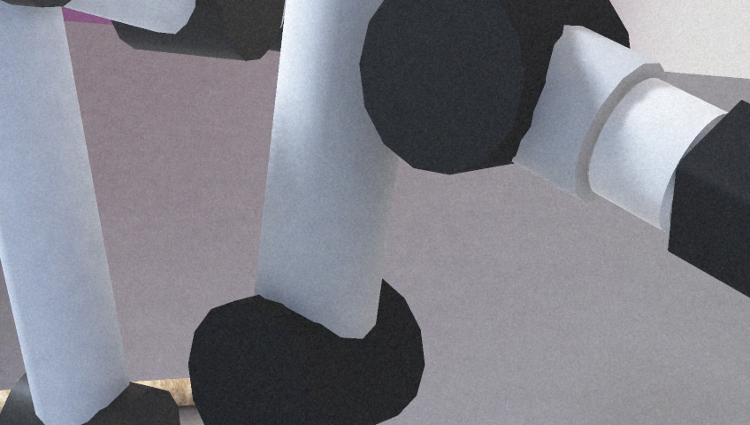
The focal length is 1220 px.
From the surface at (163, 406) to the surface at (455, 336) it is 67.5cm.
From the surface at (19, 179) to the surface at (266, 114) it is 241.9cm.
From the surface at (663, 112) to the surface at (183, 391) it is 70.4cm.
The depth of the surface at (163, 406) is 73.6cm.
